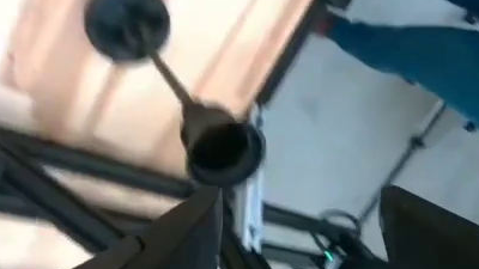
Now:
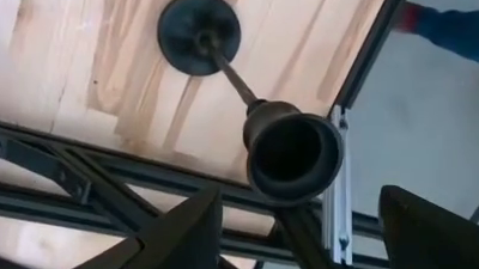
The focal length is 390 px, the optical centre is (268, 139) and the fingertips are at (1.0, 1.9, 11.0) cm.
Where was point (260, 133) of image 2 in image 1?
[199, 134]
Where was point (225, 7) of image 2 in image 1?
[157, 2]
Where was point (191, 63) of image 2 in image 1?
[118, 52]
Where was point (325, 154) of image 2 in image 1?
[251, 150]
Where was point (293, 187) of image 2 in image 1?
[221, 180]
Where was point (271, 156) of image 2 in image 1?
[204, 153]
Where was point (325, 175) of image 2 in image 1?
[247, 171]
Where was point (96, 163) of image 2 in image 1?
[8, 144]
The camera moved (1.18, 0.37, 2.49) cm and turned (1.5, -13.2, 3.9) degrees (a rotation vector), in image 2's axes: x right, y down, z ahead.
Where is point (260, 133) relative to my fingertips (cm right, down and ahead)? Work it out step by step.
Match in image 1: (199, 134)
Lens distortion: small
Corrected for the turn = (199, 134) rotated by (-1.5, 13.2, -3.9) degrees = (290, 146)
Parallax in x = 290 - 260 = 30 px
Pixels from centre = 290 - 268 = 22 px
Depth = (focal length * move right - pixels from centre * move ahead) / parallax = (390 * 1.18 - 22 * 2.49) / 30 = (460.2 - 54.78) / 30 = 405.42 / 30 = 13.5 cm
Right of the camera = (x - centre x) * depth / focal length = (260 - 268) * 13.5 / 390 = -0.3 cm
Down from the camera = (y - centre y) * depth / focal length = (133 - 139) * 13.5 / 390 = -0.2 cm
Offset = (right, down, depth) - fingertips = (-0.3, -0.2, 13.5) - (1.0, 1.9, 11.0) = (-1.3, -2.1, 2.5) cm
Between the fingers? no
